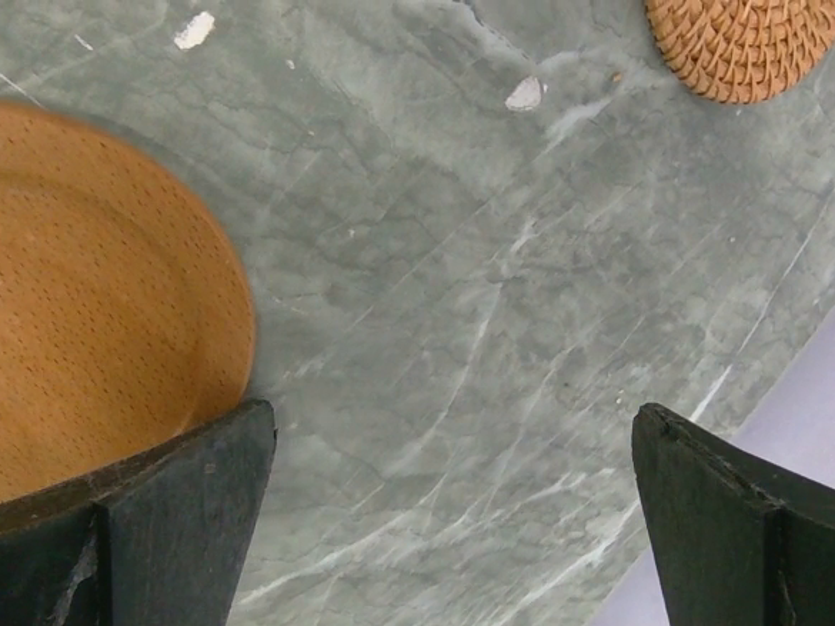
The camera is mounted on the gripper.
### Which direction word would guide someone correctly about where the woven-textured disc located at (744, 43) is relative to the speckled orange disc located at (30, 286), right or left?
right

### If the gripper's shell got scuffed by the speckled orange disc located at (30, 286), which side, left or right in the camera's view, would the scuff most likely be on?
left

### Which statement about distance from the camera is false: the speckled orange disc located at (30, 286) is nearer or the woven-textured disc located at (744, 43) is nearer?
the woven-textured disc is nearer

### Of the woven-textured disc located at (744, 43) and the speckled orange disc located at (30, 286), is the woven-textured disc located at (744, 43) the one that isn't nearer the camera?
yes

